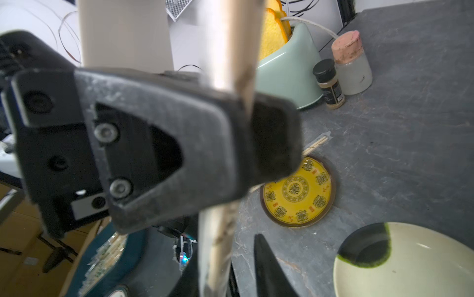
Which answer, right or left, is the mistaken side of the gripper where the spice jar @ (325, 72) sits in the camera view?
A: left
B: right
A
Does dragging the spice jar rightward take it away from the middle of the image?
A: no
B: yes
B
